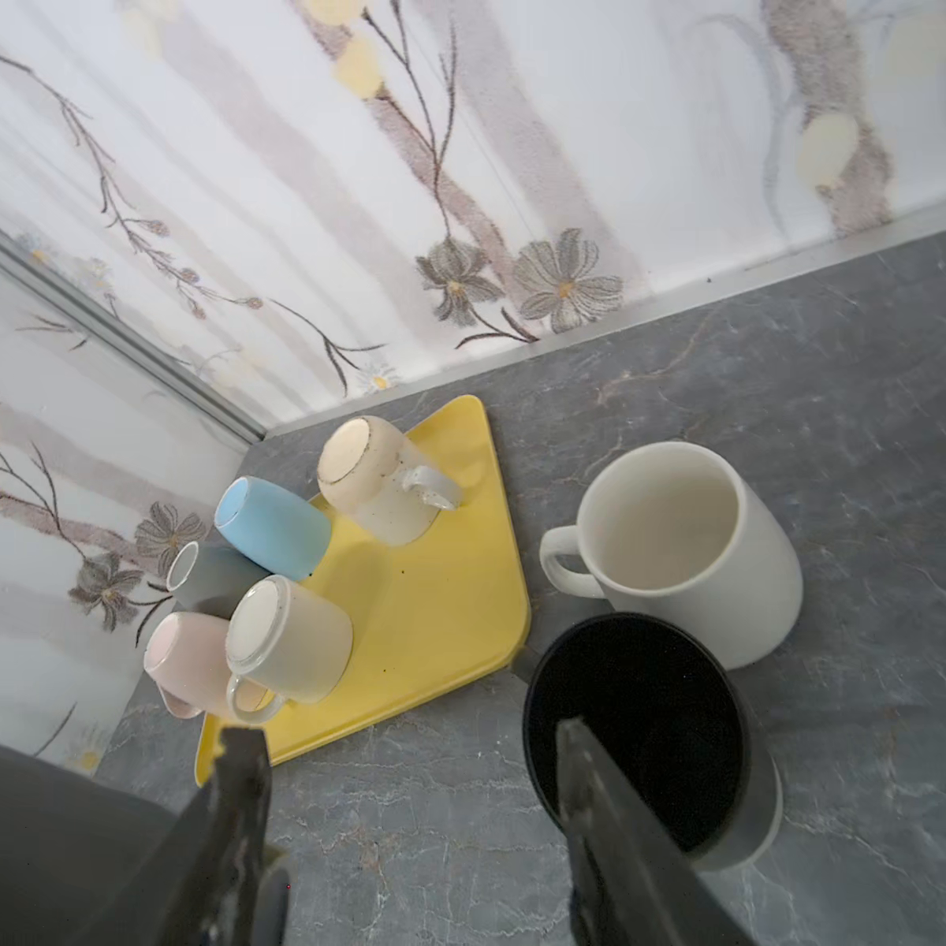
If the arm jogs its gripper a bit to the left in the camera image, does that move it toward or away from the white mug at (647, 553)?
away from

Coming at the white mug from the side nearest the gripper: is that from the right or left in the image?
left

